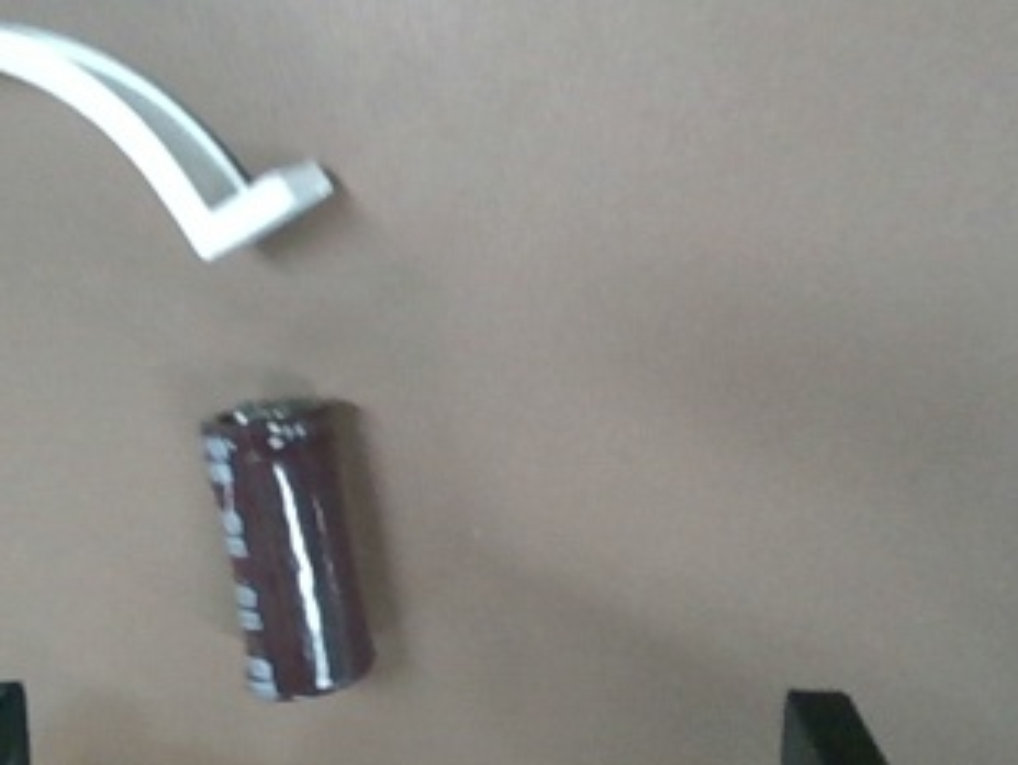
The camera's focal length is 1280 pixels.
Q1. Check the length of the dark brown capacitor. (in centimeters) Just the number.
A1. 7

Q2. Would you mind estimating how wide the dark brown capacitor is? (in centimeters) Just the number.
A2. 3

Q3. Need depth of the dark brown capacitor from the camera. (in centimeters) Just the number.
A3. 28

